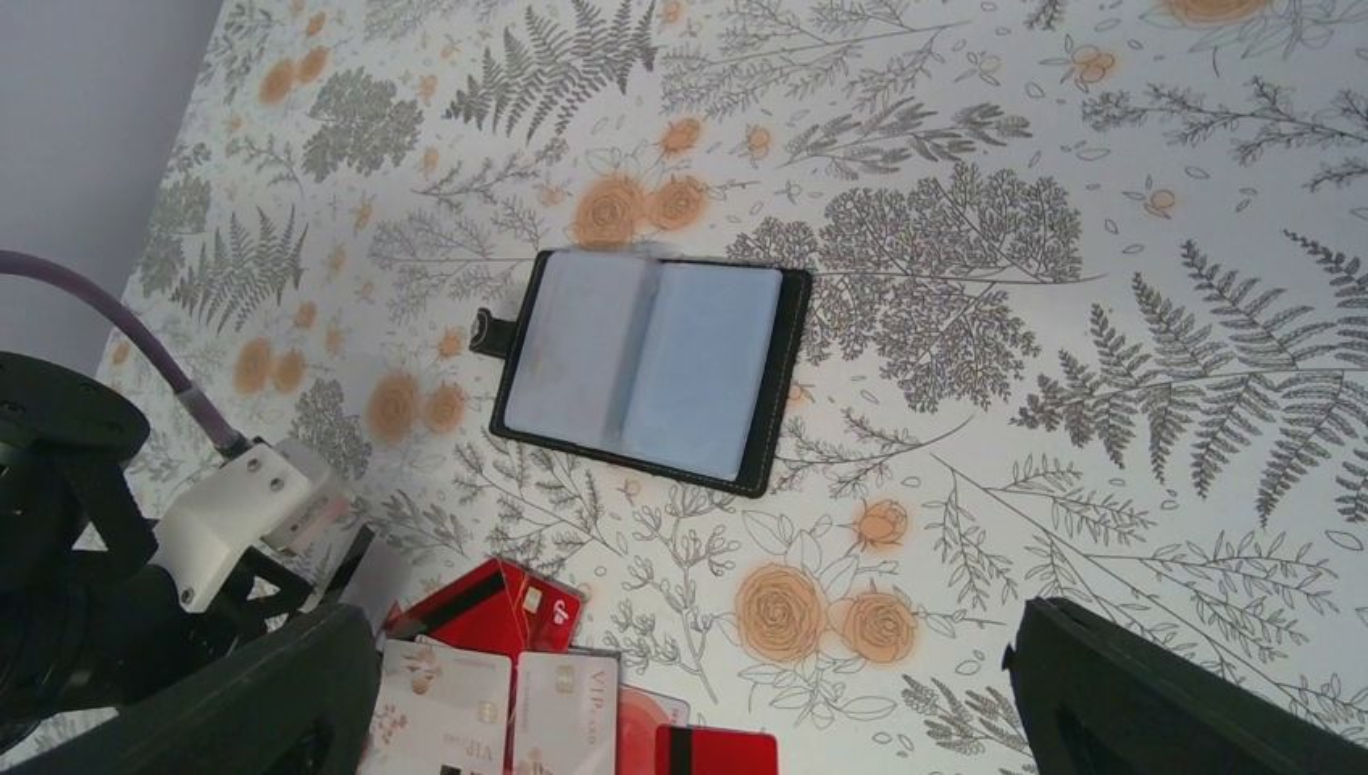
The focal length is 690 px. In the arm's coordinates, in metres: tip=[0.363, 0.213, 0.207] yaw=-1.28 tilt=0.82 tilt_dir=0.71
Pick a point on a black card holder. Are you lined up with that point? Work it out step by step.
Black card holder: at (496, 339)
Where the gripper would land if it went straight down: (914, 613)
Error right in the picture: about -0.203 m
Error up in the picture: about 0.140 m
Picture right, in the arm's axes = (cos(yaw), sin(yaw)) = (cos(-1.28), sin(-1.28)) = (0.287, -0.958)
Picture up, in the arm's axes = (-sin(yaw), cos(yaw)) = (0.958, 0.287)
Move = error right * picture right + error up * picture up = -0.203 * (0.287, -0.958) + 0.140 * (0.958, 0.287) = (0.076, 0.235) m
New position = tip + move = (0.363, 0.213) + (0.076, 0.235) = (0.439, 0.448) m
Distance to move = sqrt(0.076^2 + 0.235^2) = 0.247 m
Lined up (within 0.02 m)? 0.247 >= 0.02, so no
